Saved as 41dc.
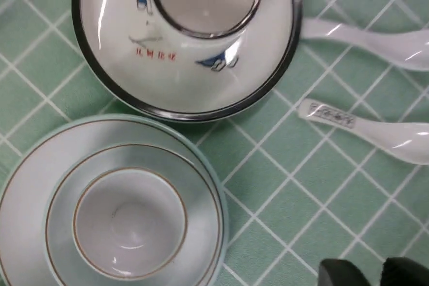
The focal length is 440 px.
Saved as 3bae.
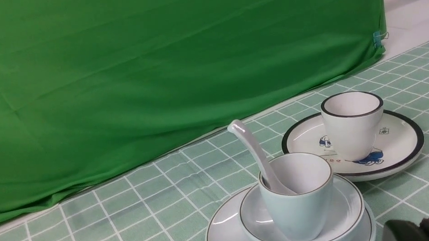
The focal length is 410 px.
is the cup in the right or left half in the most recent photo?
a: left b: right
b
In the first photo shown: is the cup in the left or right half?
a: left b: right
a
